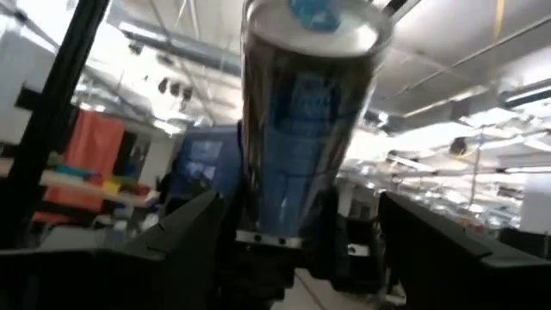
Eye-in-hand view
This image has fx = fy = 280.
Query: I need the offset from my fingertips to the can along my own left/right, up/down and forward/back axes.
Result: Go 5 mm to the left, 46 mm up and 10 mm forward.
